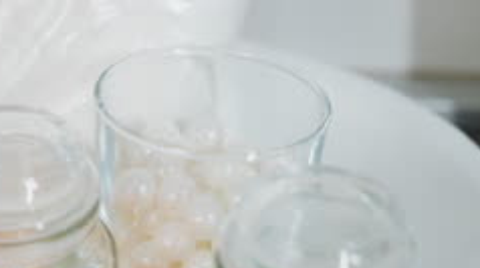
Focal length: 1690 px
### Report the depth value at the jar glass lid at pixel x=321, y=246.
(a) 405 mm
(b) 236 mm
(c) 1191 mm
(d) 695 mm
a

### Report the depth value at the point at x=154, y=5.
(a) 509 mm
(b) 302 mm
a

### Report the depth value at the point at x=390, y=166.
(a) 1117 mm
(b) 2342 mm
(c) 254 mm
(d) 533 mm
d

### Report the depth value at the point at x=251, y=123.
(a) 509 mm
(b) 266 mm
a

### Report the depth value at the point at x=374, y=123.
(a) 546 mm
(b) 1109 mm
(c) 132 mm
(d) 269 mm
a

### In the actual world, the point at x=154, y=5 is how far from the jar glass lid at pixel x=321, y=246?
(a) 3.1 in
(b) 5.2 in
b

